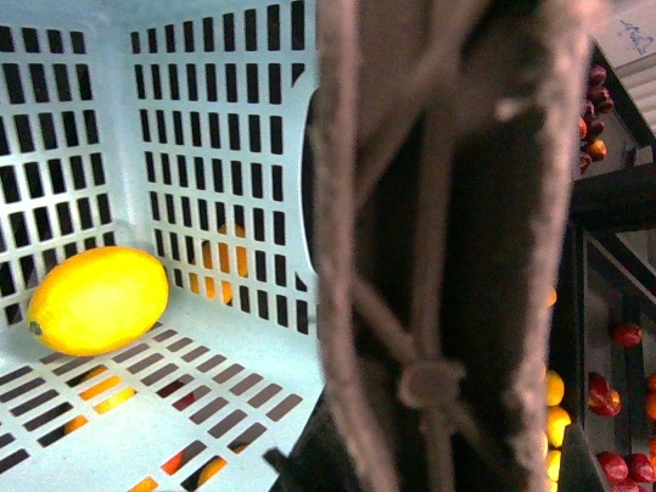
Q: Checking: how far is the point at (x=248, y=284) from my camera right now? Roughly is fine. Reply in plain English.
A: Seen from the camera, the point at (x=248, y=284) lies at a depth of 31 cm.
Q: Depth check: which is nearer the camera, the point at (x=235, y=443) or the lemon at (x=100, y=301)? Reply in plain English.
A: Between the lemon at (x=100, y=301) and the point at (x=235, y=443), the nearer to the camera turns out to be the point at (x=235, y=443).
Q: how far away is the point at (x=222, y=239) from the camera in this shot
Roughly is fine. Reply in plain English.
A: Seen from the camera, the point at (x=222, y=239) lies at a depth of 31 cm.
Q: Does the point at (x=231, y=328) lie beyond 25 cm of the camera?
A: Yep.
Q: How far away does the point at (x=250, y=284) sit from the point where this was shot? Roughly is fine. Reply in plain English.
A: The point at (x=250, y=284) sits 31 cm from the camera.
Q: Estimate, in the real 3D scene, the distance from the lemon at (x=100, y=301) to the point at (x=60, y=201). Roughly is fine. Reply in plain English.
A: The segment joining the lemon at (x=100, y=301) and the point at (x=60, y=201) has a length of 7 cm.
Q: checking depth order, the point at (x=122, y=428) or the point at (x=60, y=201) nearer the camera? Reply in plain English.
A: Of the point at (x=122, y=428) and the point at (x=60, y=201), the one in front from the camera's view is the point at (x=122, y=428).
